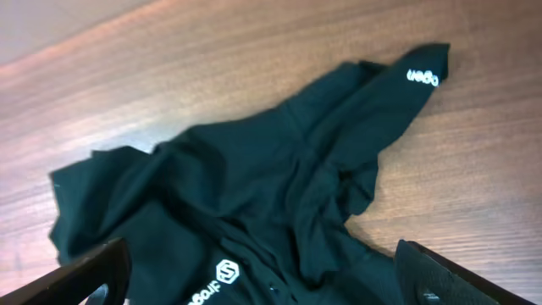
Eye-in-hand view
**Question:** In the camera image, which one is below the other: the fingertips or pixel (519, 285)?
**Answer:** Pixel (519, 285) appears below the fingertips in the camera image.

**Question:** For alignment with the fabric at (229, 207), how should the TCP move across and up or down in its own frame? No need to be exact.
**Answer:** Move 4 cm to the left and 10 cm down.

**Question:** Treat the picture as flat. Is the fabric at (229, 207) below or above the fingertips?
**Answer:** The fabric at (229, 207) appears above the fingertips in the picture.

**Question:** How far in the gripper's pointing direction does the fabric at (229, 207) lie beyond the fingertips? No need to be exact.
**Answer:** It's 17 cm.

